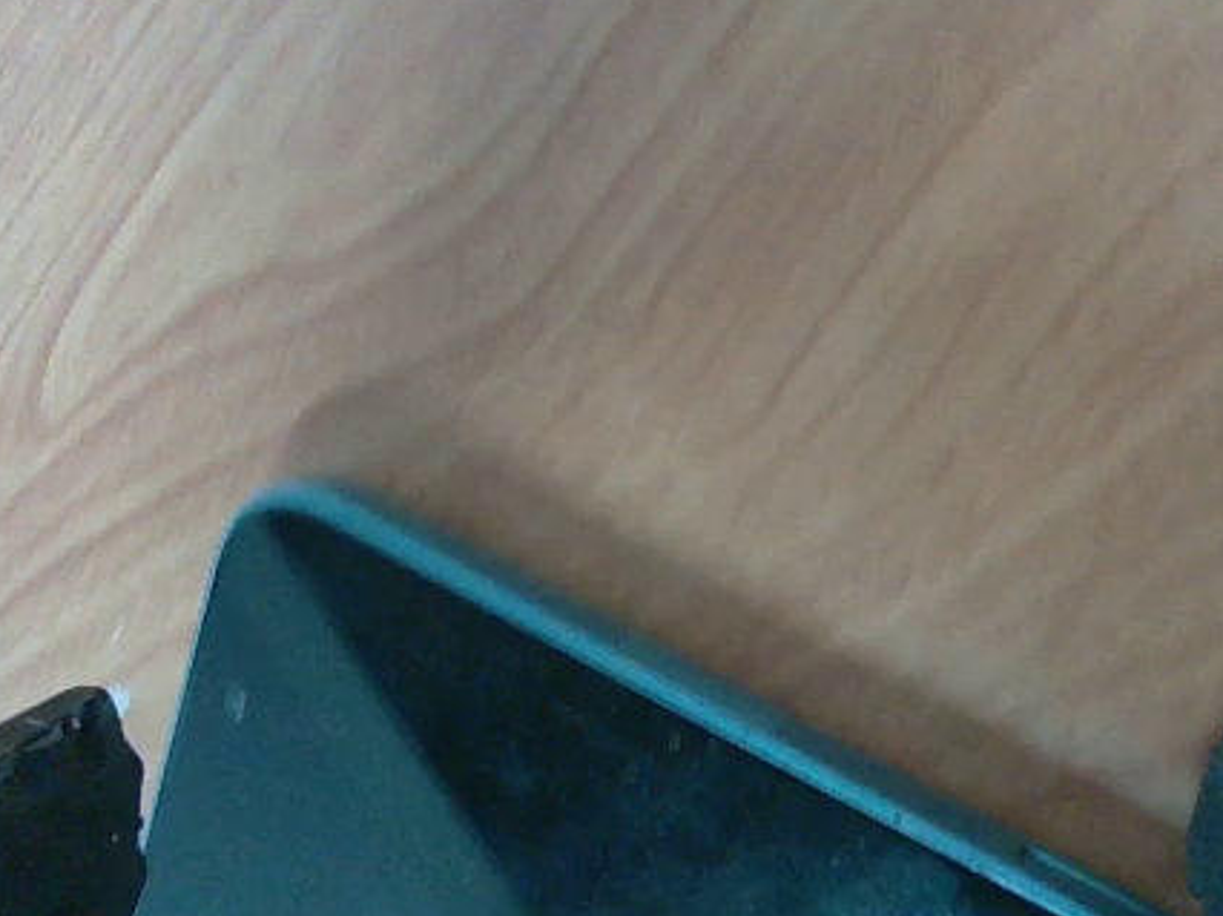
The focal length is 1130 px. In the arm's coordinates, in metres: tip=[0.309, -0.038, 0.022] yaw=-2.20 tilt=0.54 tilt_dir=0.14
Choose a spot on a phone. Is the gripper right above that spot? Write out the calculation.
Phone: at (463, 825)
Spot straight below the gripper: (716, 704)
Offset right in the picture ≈ -0.028 m
Offset up in the picture ≈ -0.017 m
Picture right, in the arm's axes = (cos(yaw), sin(yaw)) = (cos(-2.20), sin(-2.20)) = (-0.589, -0.808)
Picture up, in the arm's axes = (-sin(yaw), cos(yaw)) = (0.808, -0.589)
Move = offset right × picture right + offset up × picture up = -0.028 × (-0.589, -0.808) + (-0.017) × (0.808, -0.589) = (0.003, 0.033) m
New position = tip + move = (0.309, -0.038) + (0.003, 0.033) = (0.312, -0.005) m
Distance to move = √(0.003² + 0.033²) = 0.033 m
Lined up (within 0.02 m)? 0.033 ≥ 0.02, so no
